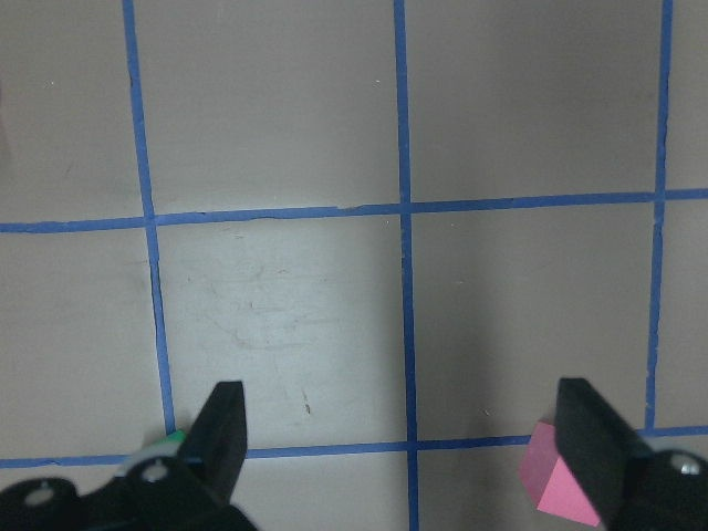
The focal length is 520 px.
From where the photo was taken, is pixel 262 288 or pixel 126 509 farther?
pixel 262 288

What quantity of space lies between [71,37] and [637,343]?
0.599 meters

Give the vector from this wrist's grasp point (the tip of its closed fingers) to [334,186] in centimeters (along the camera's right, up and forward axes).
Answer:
(-3.8, 11.0, 32.0)

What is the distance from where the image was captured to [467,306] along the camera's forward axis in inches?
19.66

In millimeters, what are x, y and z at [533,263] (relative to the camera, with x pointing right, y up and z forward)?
(163, 0, 494)

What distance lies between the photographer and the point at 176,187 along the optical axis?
18.79 inches

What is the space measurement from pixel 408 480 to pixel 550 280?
0.246 meters

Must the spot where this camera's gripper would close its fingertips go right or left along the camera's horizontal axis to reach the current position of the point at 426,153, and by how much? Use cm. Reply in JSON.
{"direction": "right", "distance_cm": 4.7}

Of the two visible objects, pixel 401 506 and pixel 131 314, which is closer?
pixel 131 314

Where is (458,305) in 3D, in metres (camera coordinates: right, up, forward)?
(0.092, -0.041, 0.499)

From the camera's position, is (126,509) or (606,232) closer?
(126,509)

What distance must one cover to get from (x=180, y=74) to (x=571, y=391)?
442mm

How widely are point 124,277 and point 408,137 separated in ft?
0.974

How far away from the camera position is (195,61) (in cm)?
46.0

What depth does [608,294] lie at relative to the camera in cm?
50.0

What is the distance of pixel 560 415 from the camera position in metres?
0.141

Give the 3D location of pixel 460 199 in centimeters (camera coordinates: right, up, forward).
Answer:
(9.1, 6.0, 48.3)

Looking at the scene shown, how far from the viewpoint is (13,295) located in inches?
19.29

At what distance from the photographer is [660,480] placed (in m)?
0.094

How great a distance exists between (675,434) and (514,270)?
0.241m

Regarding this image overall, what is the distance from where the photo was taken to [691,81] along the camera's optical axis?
0.470m

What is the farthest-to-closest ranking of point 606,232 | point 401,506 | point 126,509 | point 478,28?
point 401,506
point 606,232
point 478,28
point 126,509

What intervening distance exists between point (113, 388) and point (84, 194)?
0.190 meters

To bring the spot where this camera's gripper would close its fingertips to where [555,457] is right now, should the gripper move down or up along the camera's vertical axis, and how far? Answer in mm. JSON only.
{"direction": "down", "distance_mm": 136}

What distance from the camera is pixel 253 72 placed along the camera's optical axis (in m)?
0.463

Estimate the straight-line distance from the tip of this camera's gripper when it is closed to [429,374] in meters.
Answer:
0.361

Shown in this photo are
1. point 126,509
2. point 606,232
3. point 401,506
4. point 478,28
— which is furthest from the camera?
point 401,506
